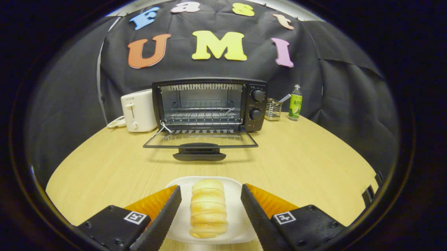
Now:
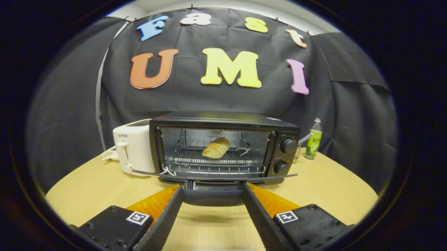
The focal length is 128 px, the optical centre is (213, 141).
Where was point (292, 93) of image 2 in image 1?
[277, 65]
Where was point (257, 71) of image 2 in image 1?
[243, 47]
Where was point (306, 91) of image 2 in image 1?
[291, 65]
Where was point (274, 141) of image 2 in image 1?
[245, 92]
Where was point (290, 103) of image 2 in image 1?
[274, 73]
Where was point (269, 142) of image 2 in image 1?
[242, 93]
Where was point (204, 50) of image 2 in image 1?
[193, 33]
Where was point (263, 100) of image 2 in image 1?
[249, 70]
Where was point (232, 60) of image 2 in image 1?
[220, 39]
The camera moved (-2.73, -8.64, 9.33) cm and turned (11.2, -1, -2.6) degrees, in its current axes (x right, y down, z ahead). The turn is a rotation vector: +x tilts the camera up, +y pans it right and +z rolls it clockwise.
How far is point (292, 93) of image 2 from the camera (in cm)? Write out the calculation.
Same point in image 1: (277, 65)
Lens distortion: too large to triangulate
Estimated depth ≈ 62.6 cm
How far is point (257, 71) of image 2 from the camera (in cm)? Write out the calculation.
Same point in image 1: (243, 47)
Lens distortion: too large to triangulate
Estimated depth ≈ 62.1 cm
